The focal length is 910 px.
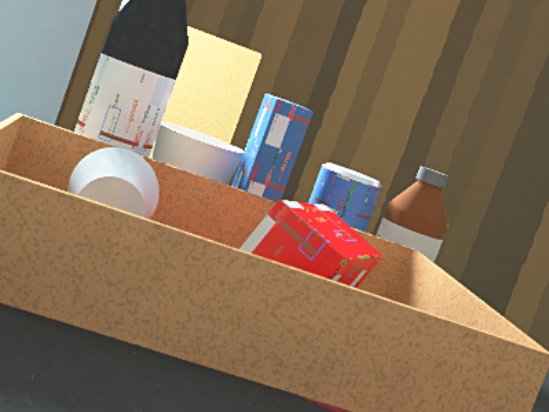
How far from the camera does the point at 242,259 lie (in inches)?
22.06

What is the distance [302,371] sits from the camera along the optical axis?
1.898 feet

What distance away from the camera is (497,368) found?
1.958 feet

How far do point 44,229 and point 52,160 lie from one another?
0.969ft

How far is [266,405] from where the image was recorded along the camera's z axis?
542mm

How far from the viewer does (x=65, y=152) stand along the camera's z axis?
82.3cm

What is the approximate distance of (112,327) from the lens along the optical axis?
0.556m

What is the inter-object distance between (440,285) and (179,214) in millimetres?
246

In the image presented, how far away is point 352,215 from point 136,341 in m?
0.401

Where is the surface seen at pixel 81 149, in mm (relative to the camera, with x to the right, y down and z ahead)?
(-175, -51, 825)

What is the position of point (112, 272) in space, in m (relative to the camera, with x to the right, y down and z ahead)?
(-0.098, 0.040, 0.550)

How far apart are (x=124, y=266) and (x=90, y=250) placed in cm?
2.3

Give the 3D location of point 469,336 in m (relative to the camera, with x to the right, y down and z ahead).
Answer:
(0.125, 0.083, 0.590)

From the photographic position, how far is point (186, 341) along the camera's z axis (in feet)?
1.852

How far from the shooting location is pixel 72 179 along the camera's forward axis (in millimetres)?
764

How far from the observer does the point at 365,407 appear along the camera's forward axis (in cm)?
58.9
